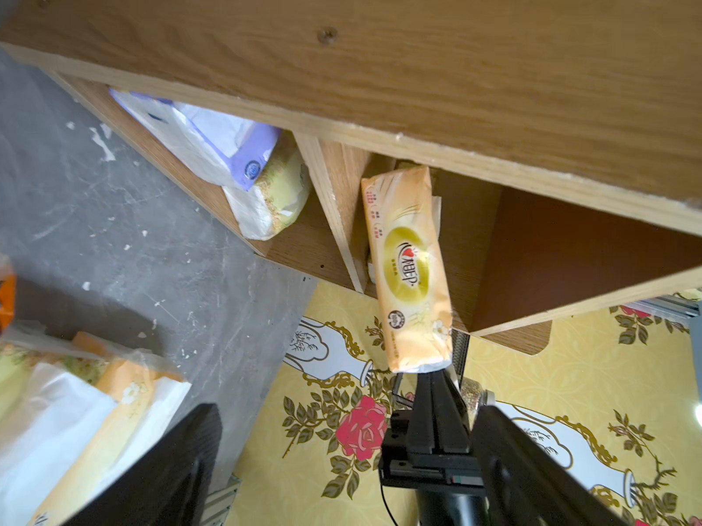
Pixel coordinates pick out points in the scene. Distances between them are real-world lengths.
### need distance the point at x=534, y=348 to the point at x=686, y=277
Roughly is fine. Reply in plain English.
distance from the point at x=534, y=348 to the point at x=686, y=277 is roughly 29 centimeters

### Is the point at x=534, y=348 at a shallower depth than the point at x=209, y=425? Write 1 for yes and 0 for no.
0

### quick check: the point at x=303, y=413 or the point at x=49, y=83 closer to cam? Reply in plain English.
In the depth comparison of the point at x=303, y=413 and the point at x=49, y=83, the closer one is the point at x=49, y=83.

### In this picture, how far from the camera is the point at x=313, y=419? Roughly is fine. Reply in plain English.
The scene depth at the point at x=313, y=419 is 72 centimeters.

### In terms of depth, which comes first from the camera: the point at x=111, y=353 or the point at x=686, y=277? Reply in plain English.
In the comparison between the point at x=111, y=353 and the point at x=686, y=277, the closer to the camera is the point at x=686, y=277.

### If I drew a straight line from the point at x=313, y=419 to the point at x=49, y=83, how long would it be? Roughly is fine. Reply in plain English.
The 3D distance between the point at x=313, y=419 and the point at x=49, y=83 comes to 72 centimeters.

